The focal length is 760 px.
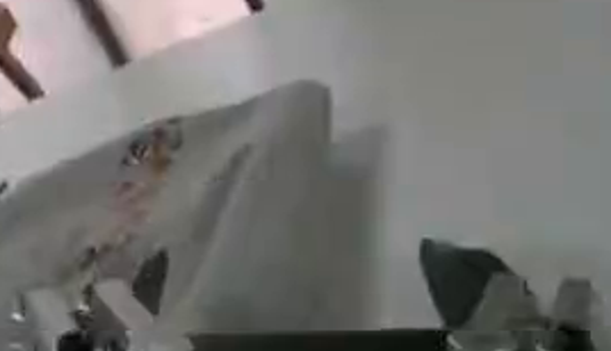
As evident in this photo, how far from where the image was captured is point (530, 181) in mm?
274

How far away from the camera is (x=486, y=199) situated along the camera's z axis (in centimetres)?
27.7

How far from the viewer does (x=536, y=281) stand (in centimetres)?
23.4

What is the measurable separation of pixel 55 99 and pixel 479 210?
18.34 inches

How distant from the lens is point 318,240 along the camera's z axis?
0.962ft

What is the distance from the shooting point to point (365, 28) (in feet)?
1.52

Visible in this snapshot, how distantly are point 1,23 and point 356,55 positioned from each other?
141.9 centimetres

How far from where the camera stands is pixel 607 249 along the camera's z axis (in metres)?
0.23

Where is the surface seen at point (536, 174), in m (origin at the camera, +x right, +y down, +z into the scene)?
(0.083, -0.001, 0.277)

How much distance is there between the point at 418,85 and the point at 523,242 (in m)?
0.14

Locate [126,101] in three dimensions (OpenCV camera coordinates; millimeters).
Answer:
(-132, -55, 551)

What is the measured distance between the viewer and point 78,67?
2.05 metres

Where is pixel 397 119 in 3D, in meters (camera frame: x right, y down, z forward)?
(0.043, -0.026, 0.353)

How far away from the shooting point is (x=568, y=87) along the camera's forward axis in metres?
0.31

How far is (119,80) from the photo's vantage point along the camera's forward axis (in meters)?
0.60
